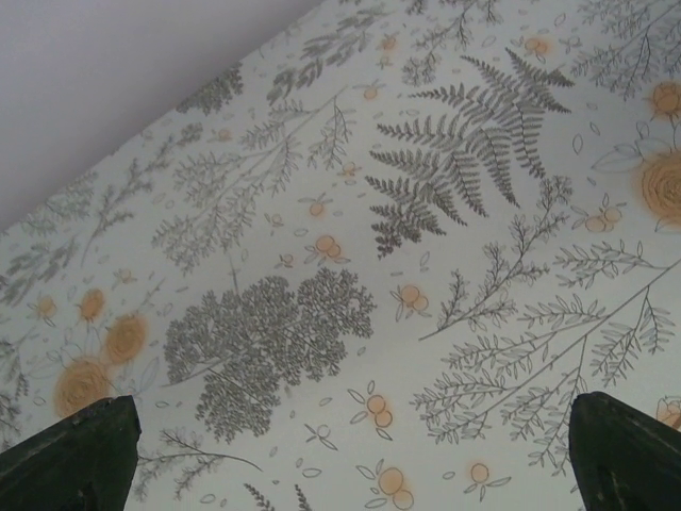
Question: distance from camera to the point at (311,452)? Round it. Tell me briefly.
Answer: It's 24 cm away.

Question: what depth is the point at (156,53) at
Round it. Tell me briefly.
Answer: 32 cm or so.

Question: is the point at (644,324) more distant from the lens than the point at (66,130)
(yes/no)
Answer: no

Question: the depth at the point at (216,341)? Round it. Tell me briefly.
Answer: 27 cm, roughly.

Question: What depth does the camera see the point at (196,329) at? Round it. Tell me briefly.
Answer: That's 28 cm.

Question: How far off is the point at (427,45) from whoever took this picture? Round it. Tell me briefly.
Answer: 31 cm or so.

